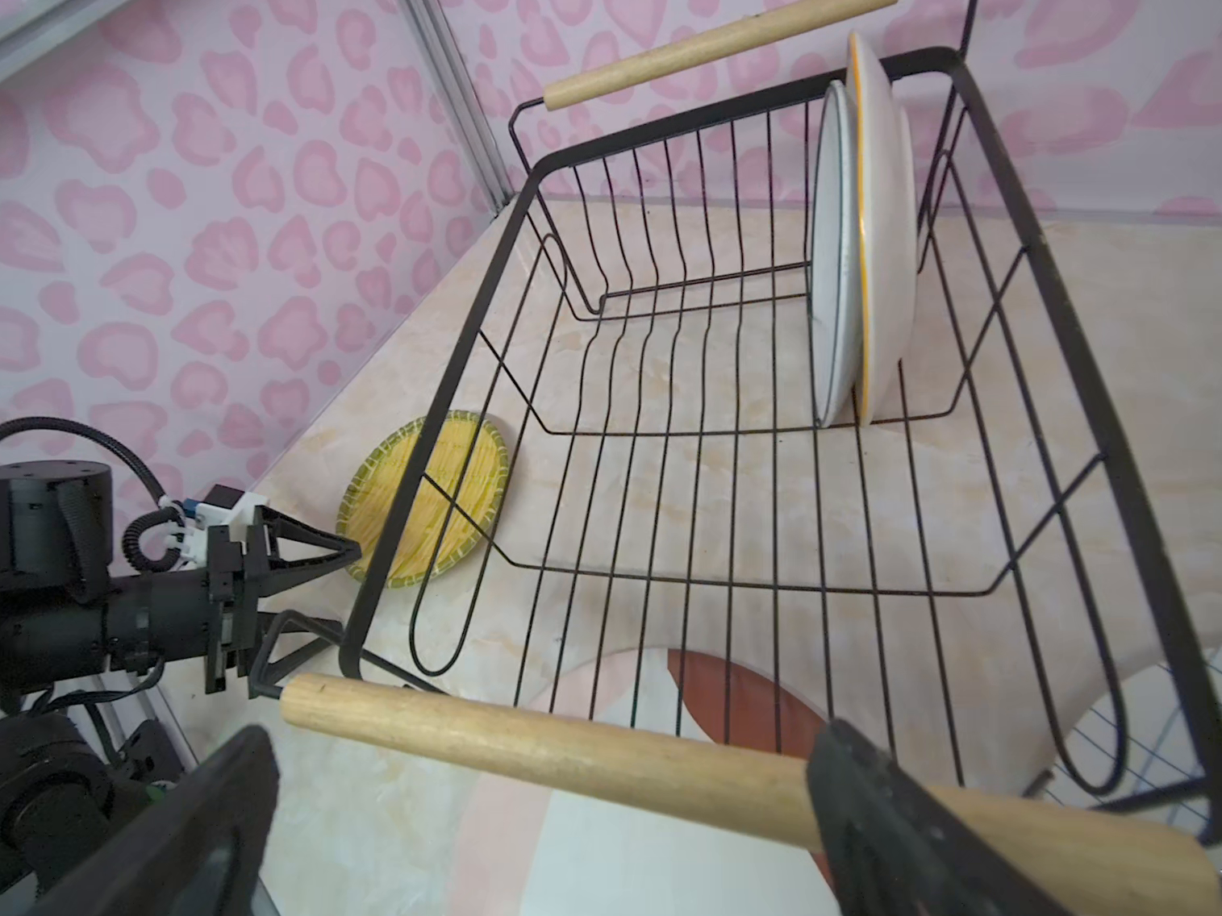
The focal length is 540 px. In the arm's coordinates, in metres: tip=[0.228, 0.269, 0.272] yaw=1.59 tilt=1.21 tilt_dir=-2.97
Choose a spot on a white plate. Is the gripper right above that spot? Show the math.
White plate: at (835, 377)
Where the gripper would land: (728, 882)
Error right in the image ≈ 0.120 m
Error up in the image ≈ 0.202 m
Image right, in the arm's axes = (cos(yaw), sin(yaw)) = (cos(1.59), sin(1.59)) = (-0.019, 1.000)
Image up, in the arm's axes = (-sin(yaw), cos(yaw)) = (-1.000, -0.019)
Move = error right × image right + error up × image up = 0.120 × (-0.019, 1.000) + 0.202 × (-1.000, -0.019) = (-0.204, 0.116) m
Goal = tip + move = (0.228, 0.269) + (-0.204, 0.116) = (0.024, 0.385) m
Distance to move = √((-0.204)² + 0.116²) = 0.235 m
Lined up (within 0.02 m)? 0.235 ≥ 0.02, so no
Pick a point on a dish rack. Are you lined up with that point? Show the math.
Dish rack: at (690, 509)
Where the gripper would land: (728, 882)
Error right in the image ≈ 0.022 m, ignoring height (the point only appears left of the landing spot because of the viewpoint)
Error up in the image ≈ 0.211 m
Image right, in the arm's axes = (cos(yaw), sin(yaw)) = (cos(1.59), sin(1.59)) = (-0.019, 1.000)
Image up, in the arm's axes = (-sin(yaw), cos(yaw)) = (-1.000, -0.019)
Move = error right × image right + error up × image up = 0.022 × (-0.019, 1.000) + 0.211 × (-1.000, -0.019) = (-0.211, 0.018) m
Goal = tip + move = (0.228, 0.269) + (-0.211, 0.018) = (0.017, 0.287) m
Distance to move = √((-0.211)² + 0.018²) = 0.212 m
Lined up (within 0.02 m)? 0.212 ≥ 0.02, so no
